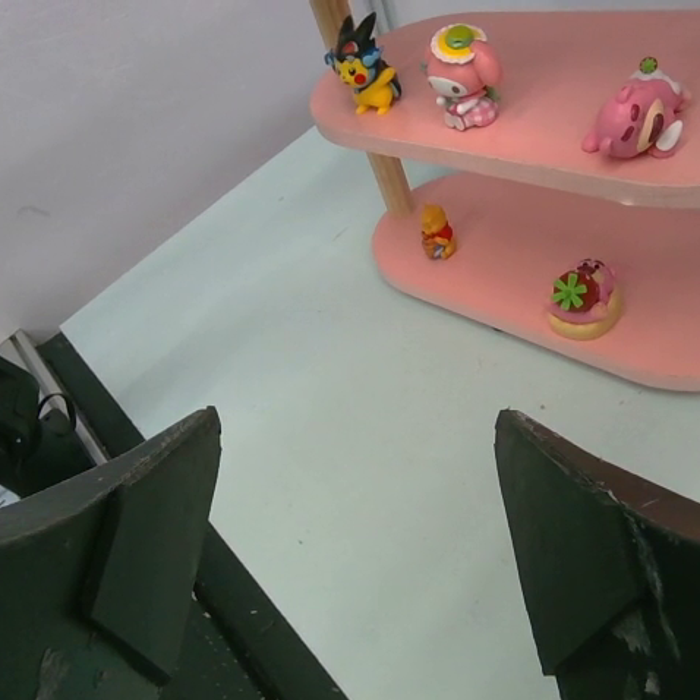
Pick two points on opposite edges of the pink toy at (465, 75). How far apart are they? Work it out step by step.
Physical size ≈ 4.0 cm
Endpoints: (434, 88), (498, 63)
Apparent size = sqrt((498 - 434)^2 + (88 - 63)^2) = 69 px
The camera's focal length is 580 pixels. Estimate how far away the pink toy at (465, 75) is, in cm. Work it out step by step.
Distance from the camera = focal length * physical size / apparent size = 580 * 4.0 / 69 = 33.6 cm
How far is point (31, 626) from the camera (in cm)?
6.5
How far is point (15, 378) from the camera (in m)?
0.49
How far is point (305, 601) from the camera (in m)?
0.41
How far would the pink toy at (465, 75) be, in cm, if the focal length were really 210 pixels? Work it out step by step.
Distance from the camera = focal length * physical size / apparent size = 210 * 4.0 / 69 = 12.2 cm
